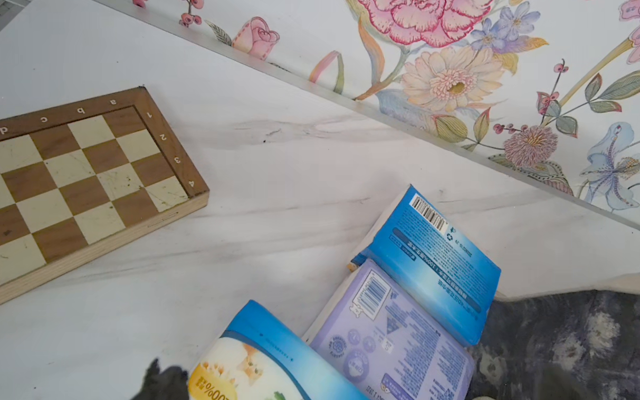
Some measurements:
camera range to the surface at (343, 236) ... 39 cm.
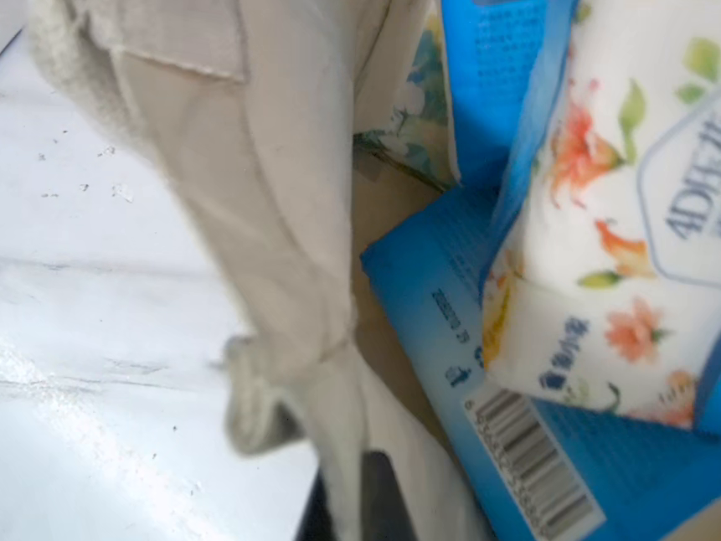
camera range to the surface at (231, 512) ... 32 cm.
